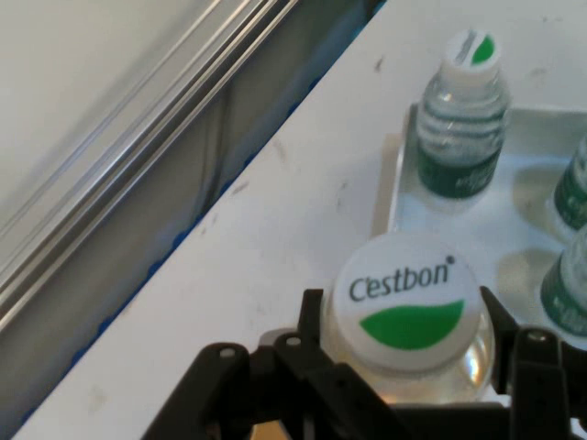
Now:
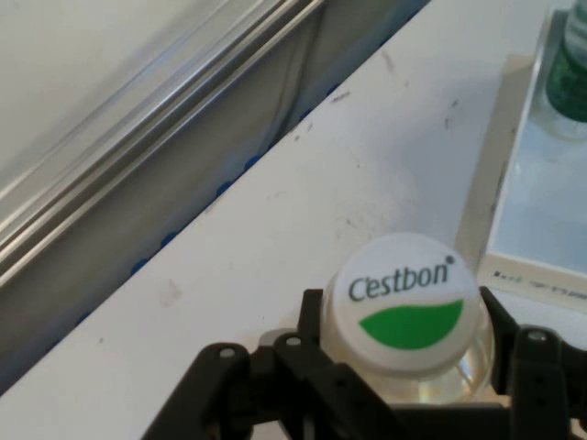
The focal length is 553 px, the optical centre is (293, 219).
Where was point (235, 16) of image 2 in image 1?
[136, 117]
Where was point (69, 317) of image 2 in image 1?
[15, 417]
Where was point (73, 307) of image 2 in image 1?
[18, 406]
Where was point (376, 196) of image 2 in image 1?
[282, 281]
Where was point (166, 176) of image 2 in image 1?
[95, 264]
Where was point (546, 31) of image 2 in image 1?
[405, 123]
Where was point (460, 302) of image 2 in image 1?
moved
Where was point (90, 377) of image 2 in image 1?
out of view
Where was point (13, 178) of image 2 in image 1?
out of view
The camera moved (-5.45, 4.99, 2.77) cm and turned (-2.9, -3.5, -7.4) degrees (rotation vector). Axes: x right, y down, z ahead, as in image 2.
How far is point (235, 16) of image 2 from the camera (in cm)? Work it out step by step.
Same point in image 1: (136, 117)
Lens distortion: small
With the camera's turn undone = (136, 117) rotated by (2.9, 3.5, 7.4) degrees = (186, 72)
Disparity in y = 72 - 16 = 56 px
Pixels from centre = 72 - 219 = -147 px
Depth = (focal length · move down - pixels from centre · move ahead) / disparity = (553 · 4.99 - (-147) · 2.77) / 56 = (2759.47 - (-407.19)) / 56 = 3166.66 / 56 = 56.5 cm
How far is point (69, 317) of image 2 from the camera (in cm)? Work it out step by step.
Same point in image 1: (15, 417)
Lens distortion: small
With the camera's turn undone = (15, 417) rotated by (2.9, 3.5, 7.4) degrees = (40, 347)
Disparity in y = 347 - 317 = 30 px
Pixels from centre = 347 - 219 = 128 px
Depth = (focal length · move down - pixels from centre · move ahead) / disparity = (553 · 4.99 - 128 · 2.77) / 30 = (2759.47 - 354.56) / 30 = 2404.91 / 30 = 80.2 cm
